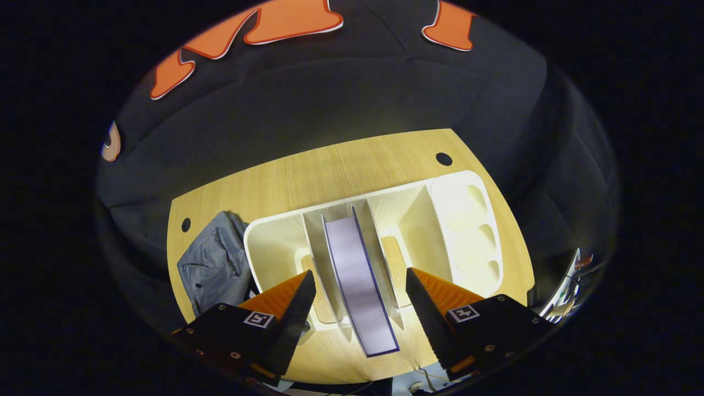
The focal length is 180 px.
[request] What's the camera's distance to pixel (451, 170) (centimetres)? Return JSON.
[reply] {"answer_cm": 44.2}
[request] Looking at this photo, what's the depth of pixel (271, 202) (centimetres)? Return JSON.
[reply] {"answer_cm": 41.2}
[request] In terms of depth, which comes first from the camera: pixel (223, 141) or pixel (326, 159)? Return JSON.
[reply] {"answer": "pixel (223, 141)"}
[request] Is pixel (401, 141) out past 30 cm from the camera? Return JSON.
[reply] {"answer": true}
[request] Distance of pixel (401, 141) relative to pixel (271, 202) (centimetres)? Return JSON.
[reply] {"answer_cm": 41.2}
[request] Let me know the depth of pixel (251, 100). I need it in centimetres. Return JSON.
[reply] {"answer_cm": 23.2}
[request] Q: distance between pixel (406, 223) and pixel (451, 170) (centimetres)? Return JSON.
[reply] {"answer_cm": 26.8}
[request] Can you measure pixel (223, 141) to pixel (326, 159) (centimetres)? Return JSON.
[reply] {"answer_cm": 27.2}
